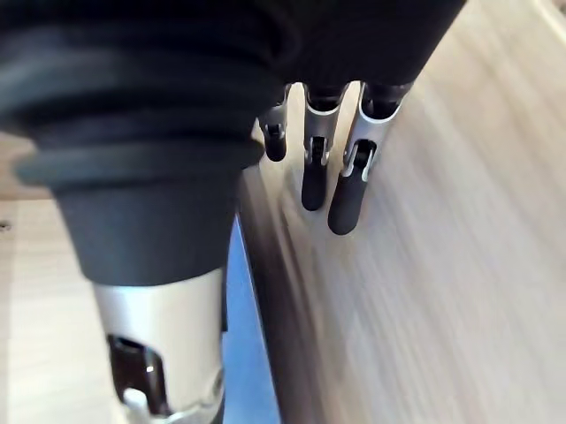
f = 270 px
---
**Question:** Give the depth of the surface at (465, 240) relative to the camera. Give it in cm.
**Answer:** Around 11.0 cm

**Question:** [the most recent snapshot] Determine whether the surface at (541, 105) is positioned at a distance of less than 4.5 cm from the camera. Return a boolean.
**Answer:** False

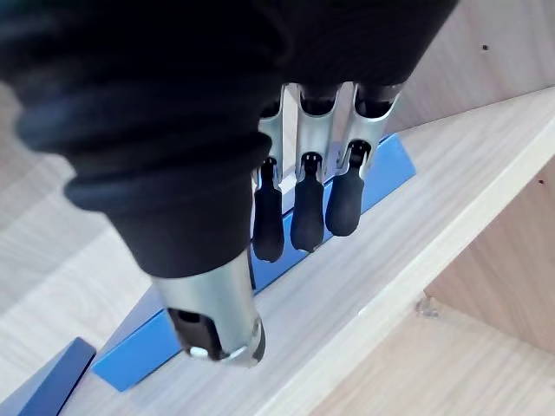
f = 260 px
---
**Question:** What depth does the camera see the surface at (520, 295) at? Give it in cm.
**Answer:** Around 29.1 cm

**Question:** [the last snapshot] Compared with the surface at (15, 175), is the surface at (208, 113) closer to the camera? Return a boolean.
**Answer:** True

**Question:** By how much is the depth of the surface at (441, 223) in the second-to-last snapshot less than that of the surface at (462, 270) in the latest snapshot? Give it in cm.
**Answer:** 22.1 cm

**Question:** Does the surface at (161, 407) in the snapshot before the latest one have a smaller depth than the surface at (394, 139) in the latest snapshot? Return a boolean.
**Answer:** True

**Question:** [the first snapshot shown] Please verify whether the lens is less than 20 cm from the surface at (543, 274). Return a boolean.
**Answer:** True

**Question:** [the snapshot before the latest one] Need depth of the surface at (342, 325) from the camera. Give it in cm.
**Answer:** Around 14.9 cm

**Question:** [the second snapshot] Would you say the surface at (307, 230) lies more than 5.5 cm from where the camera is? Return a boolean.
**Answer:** True

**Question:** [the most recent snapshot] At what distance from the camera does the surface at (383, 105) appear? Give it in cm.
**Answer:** Around 10.4 cm

